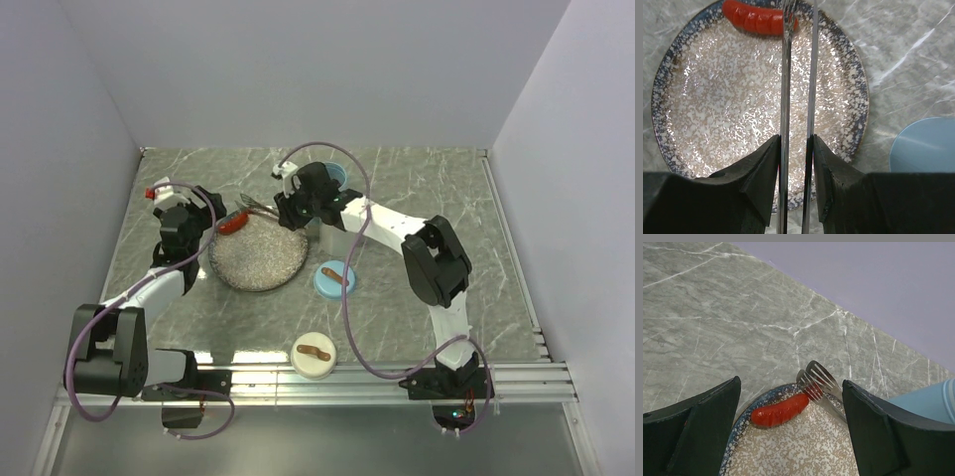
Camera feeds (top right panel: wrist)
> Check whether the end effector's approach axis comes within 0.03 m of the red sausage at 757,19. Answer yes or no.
no
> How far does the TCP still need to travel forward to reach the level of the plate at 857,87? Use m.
0.08 m
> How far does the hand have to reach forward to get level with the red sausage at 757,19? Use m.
0.15 m
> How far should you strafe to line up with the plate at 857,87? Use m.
right 0.07 m
